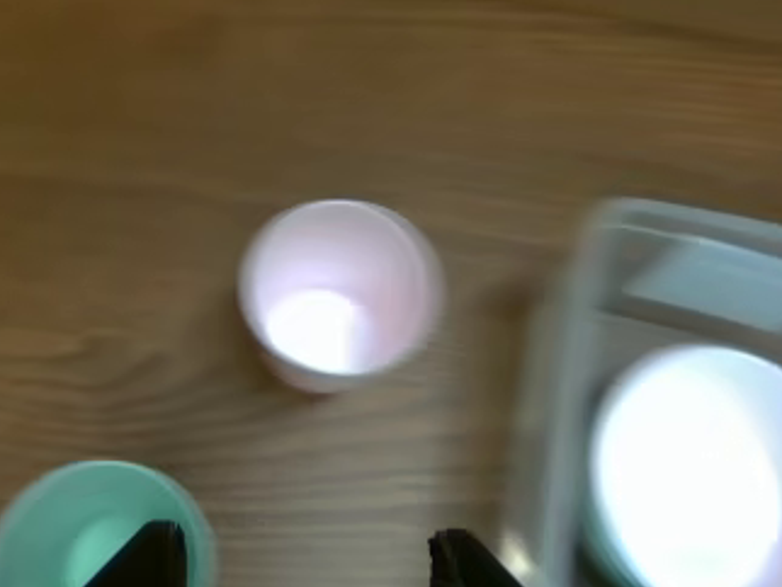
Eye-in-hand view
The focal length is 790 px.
**Relative to the gripper, how far over to the left or right is the white cup at column 341, row 268?**
About 0.013 meters to the right.

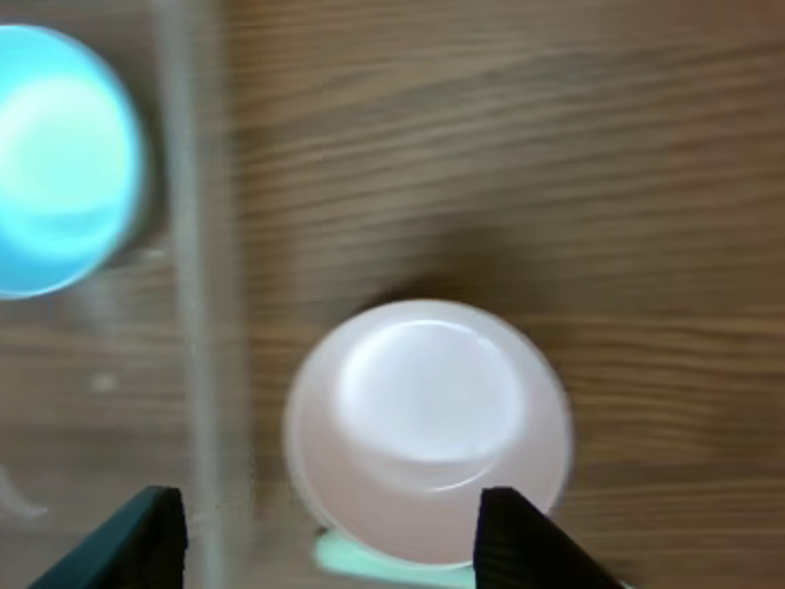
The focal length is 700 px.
**Relative to the gripper, how far over to the left or right is the container at column 9, row 411?**
About 0.173 meters to the left.

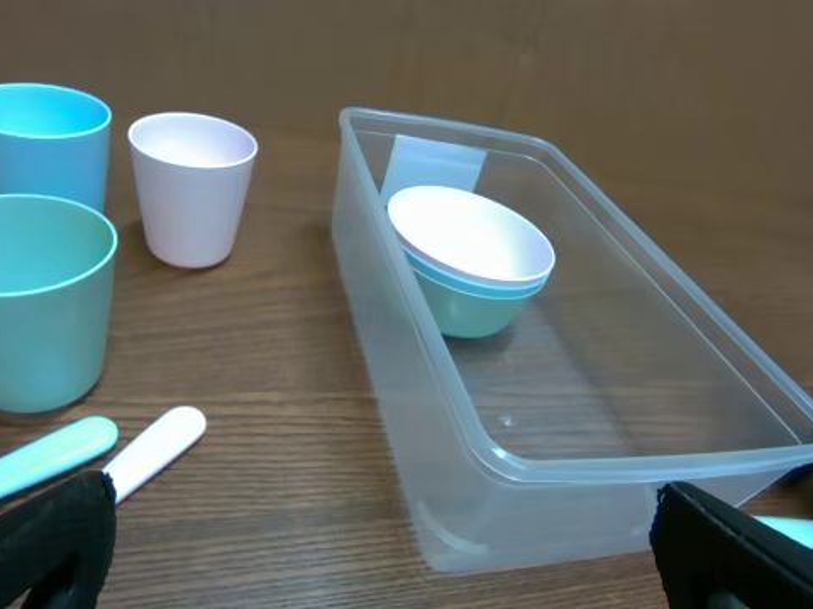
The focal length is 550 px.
**Relative to the gripper, how far over to the left or right is the container at column 620, row 396?**
About 0.154 meters to the right.

